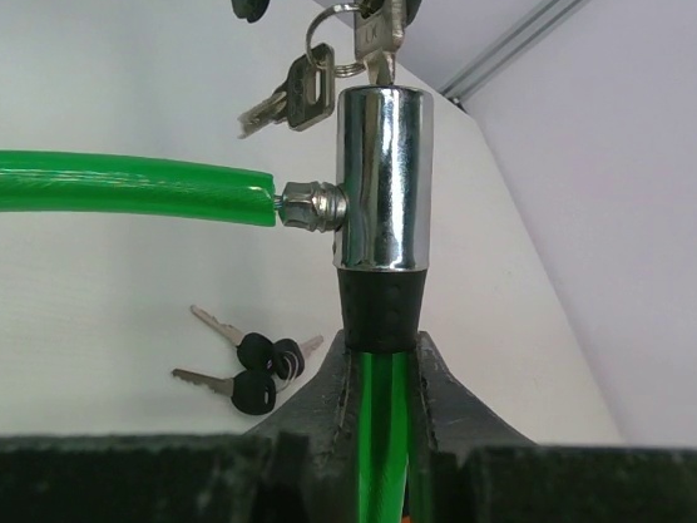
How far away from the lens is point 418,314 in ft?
0.400

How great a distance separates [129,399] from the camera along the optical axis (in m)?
0.231

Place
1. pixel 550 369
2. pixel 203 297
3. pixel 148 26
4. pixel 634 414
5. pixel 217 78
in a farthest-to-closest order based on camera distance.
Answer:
pixel 634 414 → pixel 550 369 → pixel 217 78 → pixel 148 26 → pixel 203 297

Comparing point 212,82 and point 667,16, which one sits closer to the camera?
point 212,82

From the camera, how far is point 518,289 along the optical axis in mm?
616

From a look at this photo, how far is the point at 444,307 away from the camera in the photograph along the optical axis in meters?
0.468

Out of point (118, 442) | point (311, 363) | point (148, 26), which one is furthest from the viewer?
point (148, 26)

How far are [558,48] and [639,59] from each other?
0.127 metres

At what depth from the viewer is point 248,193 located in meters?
0.115

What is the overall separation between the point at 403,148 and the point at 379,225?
0.055 feet

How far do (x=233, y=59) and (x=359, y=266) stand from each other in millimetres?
365

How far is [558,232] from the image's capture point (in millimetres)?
737

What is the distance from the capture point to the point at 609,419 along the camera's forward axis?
61.7 centimetres

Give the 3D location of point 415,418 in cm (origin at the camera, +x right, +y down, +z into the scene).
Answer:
(1.1, 2.6, 8.9)

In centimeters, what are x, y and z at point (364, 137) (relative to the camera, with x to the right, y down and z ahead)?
(0.3, -2.6, 11.4)

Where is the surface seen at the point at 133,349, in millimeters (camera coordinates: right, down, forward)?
(-95, 39, 245)

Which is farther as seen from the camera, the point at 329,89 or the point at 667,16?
the point at 667,16

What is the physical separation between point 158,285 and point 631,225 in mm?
609

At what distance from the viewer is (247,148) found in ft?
1.255

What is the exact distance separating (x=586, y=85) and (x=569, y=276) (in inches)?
10.83

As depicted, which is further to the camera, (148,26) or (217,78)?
(217,78)

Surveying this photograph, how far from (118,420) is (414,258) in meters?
0.164

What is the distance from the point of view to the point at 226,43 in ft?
1.429
